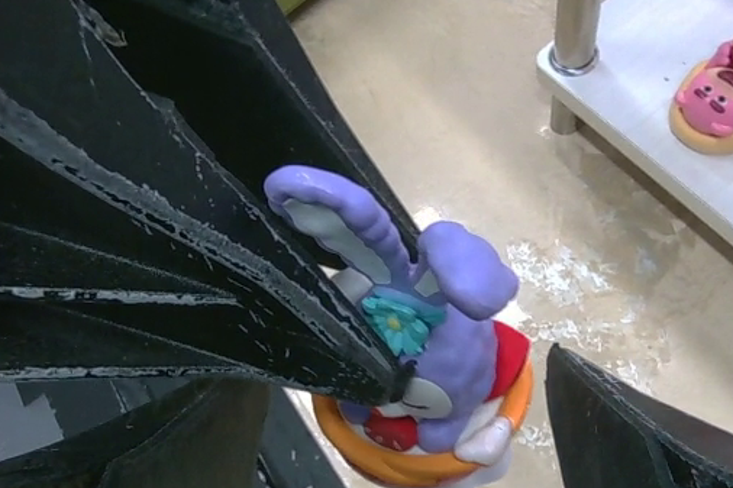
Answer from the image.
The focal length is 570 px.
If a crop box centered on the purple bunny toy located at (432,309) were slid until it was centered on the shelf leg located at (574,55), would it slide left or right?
right
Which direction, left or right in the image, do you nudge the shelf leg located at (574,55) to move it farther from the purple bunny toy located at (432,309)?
right
